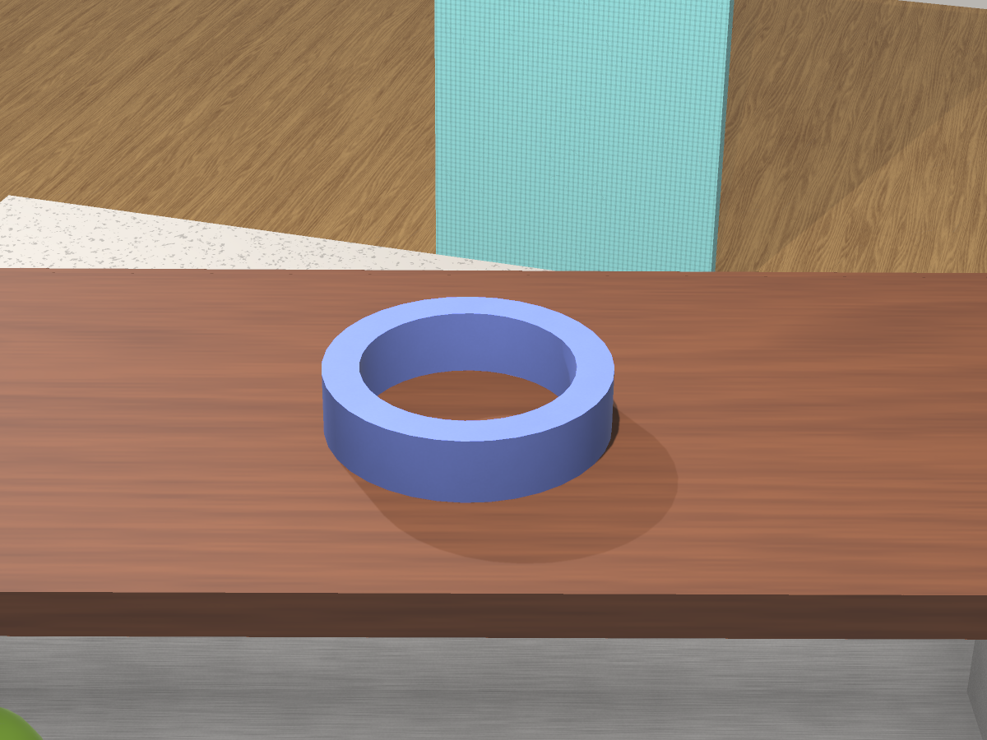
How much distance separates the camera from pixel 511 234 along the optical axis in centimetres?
341.0

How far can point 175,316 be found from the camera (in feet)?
2.606

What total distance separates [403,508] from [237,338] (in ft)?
0.441

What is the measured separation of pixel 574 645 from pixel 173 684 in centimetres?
15.3

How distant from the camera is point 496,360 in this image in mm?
756

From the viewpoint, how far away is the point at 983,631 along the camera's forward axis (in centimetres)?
64.7

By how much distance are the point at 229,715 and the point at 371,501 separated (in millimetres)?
133

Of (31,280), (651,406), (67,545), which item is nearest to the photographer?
(67,545)

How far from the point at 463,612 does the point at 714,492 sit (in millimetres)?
102

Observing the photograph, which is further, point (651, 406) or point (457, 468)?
point (651, 406)

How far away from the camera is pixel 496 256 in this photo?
11.281 ft

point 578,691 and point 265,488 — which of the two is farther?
point 578,691

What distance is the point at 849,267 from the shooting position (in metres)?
3.515

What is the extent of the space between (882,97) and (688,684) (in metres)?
3.549

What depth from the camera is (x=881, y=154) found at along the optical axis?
393.4 centimetres

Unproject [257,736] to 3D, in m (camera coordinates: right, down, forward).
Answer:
(-0.087, 0.135, 0.756)

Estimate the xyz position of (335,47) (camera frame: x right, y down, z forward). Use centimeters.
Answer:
(-33.9, -69.5, 440.8)

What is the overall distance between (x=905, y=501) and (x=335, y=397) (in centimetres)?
19.5

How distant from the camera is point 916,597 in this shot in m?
0.640

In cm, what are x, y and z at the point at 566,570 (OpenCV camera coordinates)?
(2.3, 6.4, 65.0)

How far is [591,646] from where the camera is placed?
771 mm

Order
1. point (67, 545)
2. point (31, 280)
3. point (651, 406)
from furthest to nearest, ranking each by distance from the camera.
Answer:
point (31, 280) → point (651, 406) → point (67, 545)
